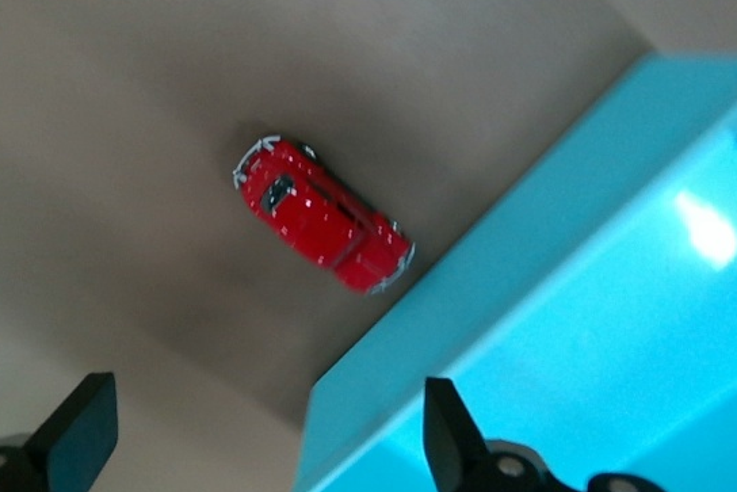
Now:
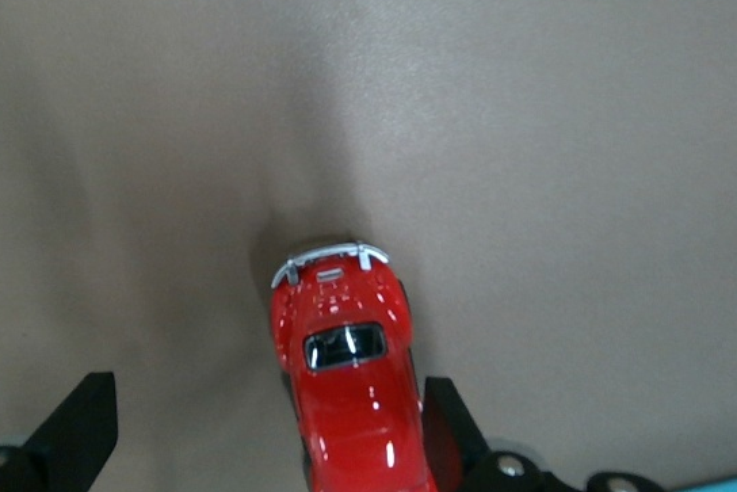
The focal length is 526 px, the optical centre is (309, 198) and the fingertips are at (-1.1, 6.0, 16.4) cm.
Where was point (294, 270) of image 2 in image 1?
[240, 173]
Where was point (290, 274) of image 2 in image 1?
[240, 176]
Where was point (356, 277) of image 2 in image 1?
[268, 156]
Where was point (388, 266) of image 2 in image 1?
[283, 140]
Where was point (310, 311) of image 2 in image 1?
[256, 186]
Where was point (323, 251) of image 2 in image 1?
[248, 153]
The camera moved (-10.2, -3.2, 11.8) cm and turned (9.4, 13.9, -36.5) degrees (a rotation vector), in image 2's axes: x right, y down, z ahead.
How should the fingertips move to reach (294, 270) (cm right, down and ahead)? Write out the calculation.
Same point in image 1: (240, 173)
Lens distortion: small
Corrected for the turn = (240, 173) rotated by (-9.4, -13.9, 36.5) degrees = (115, 176)
Disparity in x = 115 − 294 = -179 px
Pixels from centre = 115 − 309 = -194 px
Depth = (focal length × move right − pixels from centre × move ahead) / disparity = (526 × (-10.2) − (-194) × 11.8) / (-179) = (-5365.2 − (-2289.2)) / (-179) = -3076 / (-179) = 17.2 cm
Right of the camera = (x − centre x) × depth / focal length = (294 − 309) × 17.2 / 526 = -0.5 cm
Down from the camera = (y − centre y) × depth / focal length = (270 − 198) × 17.2 / 526 = 2.4 cm
Offset = (right, down, depth) − fingertips = (-0.5, 2.4, 17.2) − (-1.1, 6.0, 16.4) = (0.6, -3.6, 0.8) cm
Between the fingers? no
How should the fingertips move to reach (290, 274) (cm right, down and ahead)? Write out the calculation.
Same point in image 1: (240, 176)
Lens distortion: small
Corrected for the turn = (240, 176) rotated by (-9.4, -13.9, 36.5) degrees = (113, 178)
Disparity in x = 113 − 290 = -177 px
Pixels from centre = 113 − 309 = -196 px
Depth = (focal length × move right − pixels from centre × move ahead) / disparity = (526 × (-10.2) − (-196) × 11.8) / (-177) = (-5365.2 − (-2312.8)) / (-177) = -3052.4 / (-177) = 17.2 cm
Right of the camera = (x − centre x) × depth / focal length = (290 − 309) × 17.2 / 526 = -0.6 cm
Down from the camera = (y − centre y) × depth / focal length = (274 − 198) × 17.2 / 526 = 2.5 cm
Offset = (right, down, depth) − fingertips = (-0.6, 2.5, 17.2) − (-1.1, 6.0, 16.4) = (0.5, -3.5, 0.8) cm
Between the fingers? no
